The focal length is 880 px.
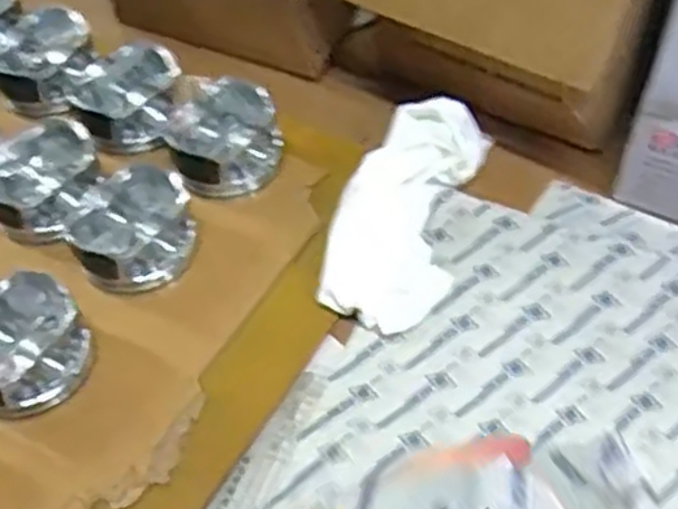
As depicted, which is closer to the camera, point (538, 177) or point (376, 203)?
point (376, 203)

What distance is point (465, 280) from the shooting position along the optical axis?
23.47 inches

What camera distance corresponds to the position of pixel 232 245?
0.632 metres

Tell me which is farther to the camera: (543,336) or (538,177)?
(538,177)

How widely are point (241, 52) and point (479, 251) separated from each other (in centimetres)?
25.5

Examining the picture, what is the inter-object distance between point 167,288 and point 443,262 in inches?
7.49

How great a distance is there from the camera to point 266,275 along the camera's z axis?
618 millimetres

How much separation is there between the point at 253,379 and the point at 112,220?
0.483ft

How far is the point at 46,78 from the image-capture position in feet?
2.290

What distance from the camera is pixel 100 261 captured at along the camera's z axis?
58.7cm

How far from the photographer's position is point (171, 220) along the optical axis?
23.54 inches

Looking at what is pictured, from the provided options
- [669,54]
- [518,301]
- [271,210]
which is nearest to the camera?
[669,54]

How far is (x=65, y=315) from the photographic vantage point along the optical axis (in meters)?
0.545

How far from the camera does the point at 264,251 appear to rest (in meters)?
0.630

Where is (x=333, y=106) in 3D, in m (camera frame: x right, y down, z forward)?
(-0.004, -0.120, 0.715)

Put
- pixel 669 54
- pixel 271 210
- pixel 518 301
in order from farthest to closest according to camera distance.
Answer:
pixel 271 210
pixel 518 301
pixel 669 54

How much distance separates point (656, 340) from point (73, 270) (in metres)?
0.399

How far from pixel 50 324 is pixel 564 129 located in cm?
40.1

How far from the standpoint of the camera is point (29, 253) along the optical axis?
2.078 feet

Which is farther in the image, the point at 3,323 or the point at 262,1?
the point at 262,1

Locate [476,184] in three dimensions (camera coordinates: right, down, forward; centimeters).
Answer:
(10.5, -5.3, 66.0)

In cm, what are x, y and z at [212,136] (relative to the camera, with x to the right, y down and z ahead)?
(-9.3, -8.8, 66.0)

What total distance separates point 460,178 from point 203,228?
18.9 cm
